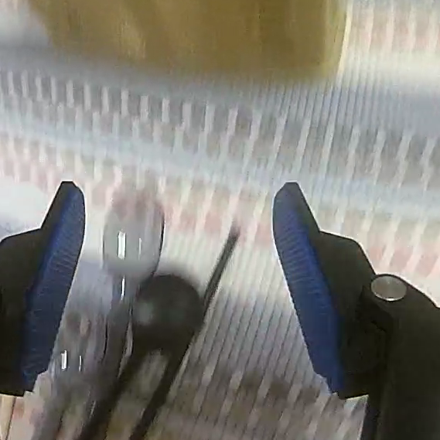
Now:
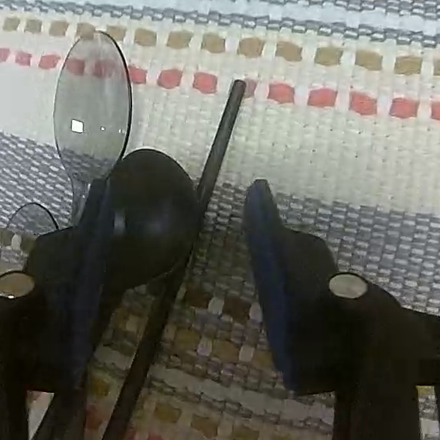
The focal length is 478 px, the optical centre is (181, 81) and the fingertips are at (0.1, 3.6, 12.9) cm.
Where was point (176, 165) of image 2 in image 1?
[187, 283]
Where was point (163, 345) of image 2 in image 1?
[168, 400]
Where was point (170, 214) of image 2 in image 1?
[185, 309]
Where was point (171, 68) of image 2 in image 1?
[190, 210]
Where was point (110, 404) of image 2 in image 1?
out of view
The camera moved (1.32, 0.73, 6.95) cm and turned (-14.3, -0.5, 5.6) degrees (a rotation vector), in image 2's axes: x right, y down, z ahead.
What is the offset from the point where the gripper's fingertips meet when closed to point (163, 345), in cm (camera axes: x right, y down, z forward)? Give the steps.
In image 1: (168, 400)
Lens distortion: too large to triangulate
Estimated depth: about 13.6 cm
Right of the camera: about -0.6 cm
Down from the camera: about 8.4 cm
Offset = (right, down, depth) - fingertips = (-0.6, 8.4, 13.6) - (0.1, 3.6, 12.9) = (-0.7, 4.8, 0.7) cm
Between the fingers? no
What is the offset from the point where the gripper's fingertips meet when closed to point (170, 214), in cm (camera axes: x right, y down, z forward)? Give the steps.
In image 1: (185, 309)
Lens distortion: too large to triangulate
Estimated depth: about 12.9 cm
Right of the camera = (x - centre x) * depth / focal length = (170 - 181) * 12.9 / 478 = -0.3 cm
Down from the camera = (y - centre y) * depth / focal length = (214 - 81) * 12.9 / 478 = 3.6 cm
Offset = (right, down, depth) - fingertips = (-0.3, 3.6, 12.9) - (0.1, 3.6, 12.9) = (-0.4, 0.0, 0.0) cm
Between the fingers? yes
